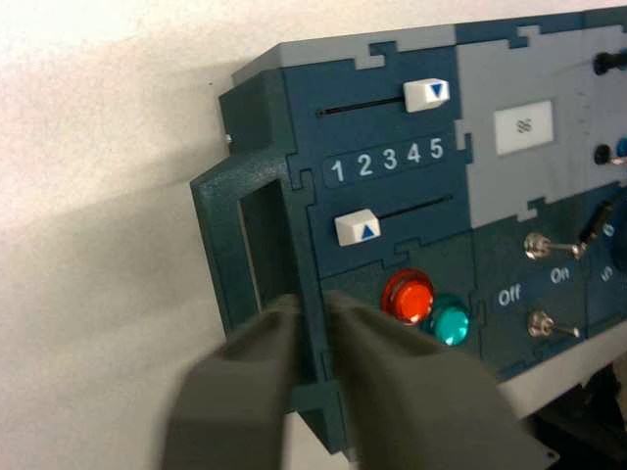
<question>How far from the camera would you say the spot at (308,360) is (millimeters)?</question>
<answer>about 209 mm</answer>
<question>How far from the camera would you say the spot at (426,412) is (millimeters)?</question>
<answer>about 71 mm</answer>
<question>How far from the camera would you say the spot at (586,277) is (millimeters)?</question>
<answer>about 301 mm</answer>
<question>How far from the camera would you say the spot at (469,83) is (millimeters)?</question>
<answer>about 229 mm</answer>
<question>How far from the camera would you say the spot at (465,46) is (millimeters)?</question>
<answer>about 225 mm</answer>
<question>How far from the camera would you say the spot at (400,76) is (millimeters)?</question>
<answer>about 208 mm</answer>
